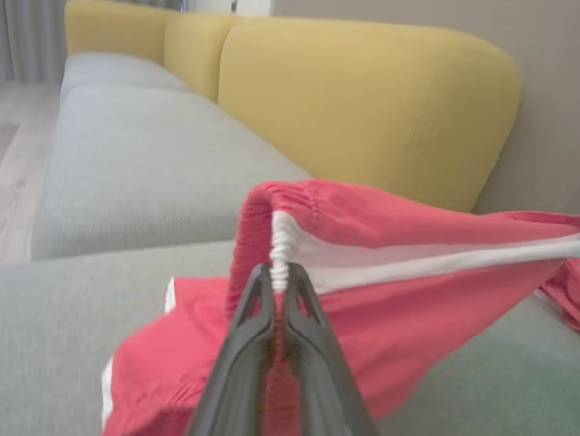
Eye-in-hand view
[request] Range to pixel (244,79)?
[1] 1251 millimetres
[2] 577 millimetres
[reply] [1] 1251 millimetres
[request] Range to pixel (425,123)?
[1] 635 millimetres
[2] 1305 millimetres
[reply] [1] 635 millimetres
[request] Range to pixel (93,53)?
[1] 2199 millimetres
[2] 1086 millimetres
[3] 536 millimetres
[reply] [1] 2199 millimetres
[request] Range to pixel (137,195)?
[1] 2325 millimetres
[2] 4780 millimetres
[3] 550 millimetres
[4] 1131 millimetres
[reply] [3] 550 millimetres
[request] Range to pixel (506,85)?
[1] 183 millimetres
[2] 95 millimetres
[3] 680 millimetres
[4] 353 millimetres
[reply] [3] 680 millimetres
[request] Range to pixel (94,42)?
[1] 3463 millimetres
[2] 2322 millimetres
[reply] [2] 2322 millimetres
